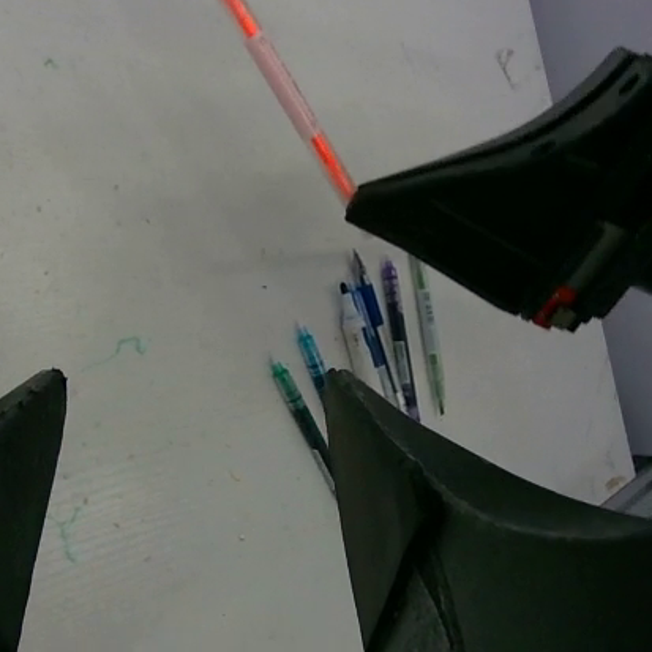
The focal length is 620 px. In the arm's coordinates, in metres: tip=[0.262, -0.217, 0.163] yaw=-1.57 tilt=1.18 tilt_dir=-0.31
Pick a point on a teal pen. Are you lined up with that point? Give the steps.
Teal pen: pixel (425, 308)
Where the gripper would land, going straight down: (2, 398)
Gap right in the image ≈ 0.299 m
Gap up in the image ≈ 0.074 m
Image right, in the arm's axes = (cos(yaw), sin(yaw)) = (cos(-1.57), sin(-1.57)) = (0.001, -1.000)
Image up, in the arm's axes = (-sin(yaw), cos(yaw)) = (1.000, 0.001)
Move = gap right * image right + gap up * image up = 0.299 * (0.001, -1.000) + 0.074 * (1.000, 0.001) = (0.074, -0.299) m
Target = tip + move = (0.262, -0.217) + (0.074, -0.299) = (0.336, -0.516) m
Length of the move = sqrt(0.074^2 + (-0.299)^2) = 0.308 m
Lined up (within 0.02 m)? 0.308 >= 0.02, so no
